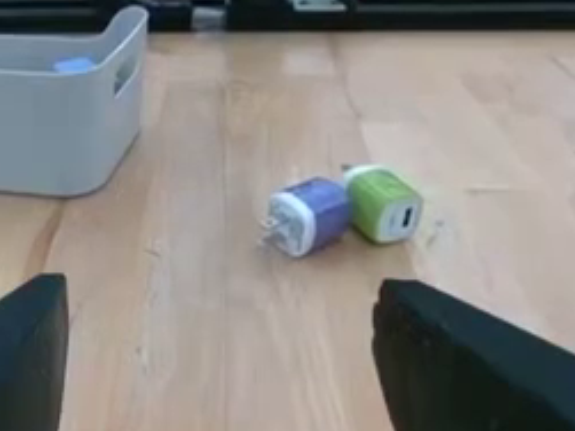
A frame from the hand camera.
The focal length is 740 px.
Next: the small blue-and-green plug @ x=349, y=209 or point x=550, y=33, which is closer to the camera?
the small blue-and-green plug @ x=349, y=209
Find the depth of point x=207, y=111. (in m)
0.572 metres
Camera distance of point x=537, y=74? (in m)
0.678 metres
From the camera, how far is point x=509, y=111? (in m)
0.599 metres
